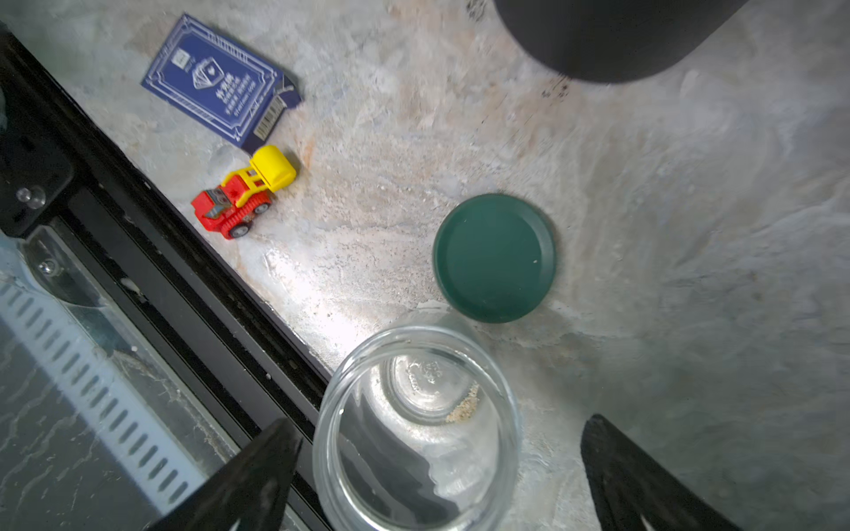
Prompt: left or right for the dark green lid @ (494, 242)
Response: To line up with the dark green lid @ (494, 242), the gripper must shift right.

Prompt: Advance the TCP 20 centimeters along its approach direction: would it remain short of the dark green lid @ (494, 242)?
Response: No.

